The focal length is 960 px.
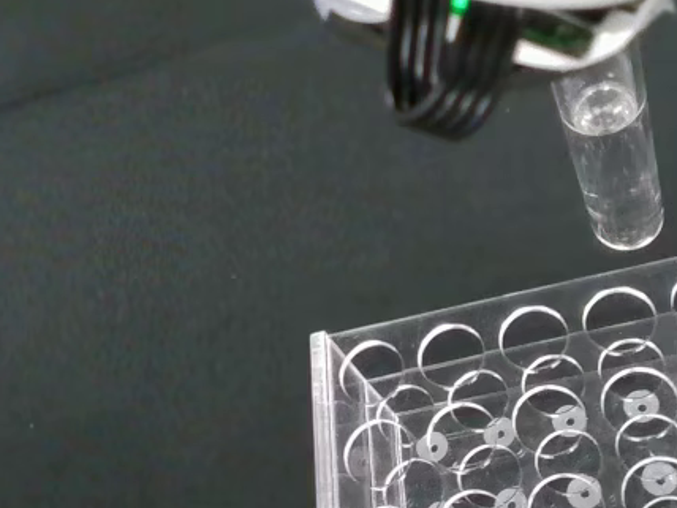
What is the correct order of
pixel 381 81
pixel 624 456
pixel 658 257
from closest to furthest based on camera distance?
1. pixel 624 456
2. pixel 658 257
3. pixel 381 81

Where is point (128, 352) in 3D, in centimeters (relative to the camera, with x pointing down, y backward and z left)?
(4.0, -40.2, 8.5)

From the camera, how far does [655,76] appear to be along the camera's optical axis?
0.378 metres

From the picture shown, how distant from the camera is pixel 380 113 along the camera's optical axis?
1.369 feet

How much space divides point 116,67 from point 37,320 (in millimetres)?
139

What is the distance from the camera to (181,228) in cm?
42.5

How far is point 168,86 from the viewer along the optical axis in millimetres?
472

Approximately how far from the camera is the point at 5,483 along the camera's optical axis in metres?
0.392

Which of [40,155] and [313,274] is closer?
[313,274]

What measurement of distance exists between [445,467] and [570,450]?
4.2cm

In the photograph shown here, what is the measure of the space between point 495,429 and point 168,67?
255 mm

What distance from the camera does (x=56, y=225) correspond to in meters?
0.452

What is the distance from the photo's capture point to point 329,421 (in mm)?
273

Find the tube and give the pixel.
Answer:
[611,170]

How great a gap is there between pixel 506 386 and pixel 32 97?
30.1 cm

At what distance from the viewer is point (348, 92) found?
0.430 m

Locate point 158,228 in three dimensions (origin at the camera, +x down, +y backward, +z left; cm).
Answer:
(-1.1, -43.0, 7.8)

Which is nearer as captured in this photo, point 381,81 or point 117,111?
point 381,81
